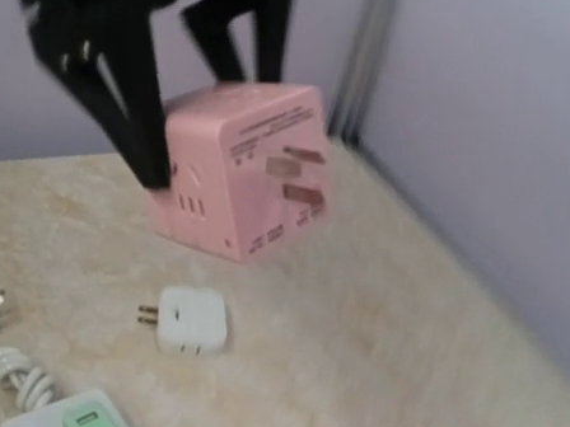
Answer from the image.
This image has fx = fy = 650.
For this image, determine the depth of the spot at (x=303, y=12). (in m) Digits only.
0.805

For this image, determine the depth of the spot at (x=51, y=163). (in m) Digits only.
0.684

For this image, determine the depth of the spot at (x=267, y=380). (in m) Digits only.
0.516

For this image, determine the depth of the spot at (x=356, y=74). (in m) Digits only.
0.883

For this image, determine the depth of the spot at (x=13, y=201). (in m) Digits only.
0.614

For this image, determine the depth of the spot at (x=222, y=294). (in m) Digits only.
0.584

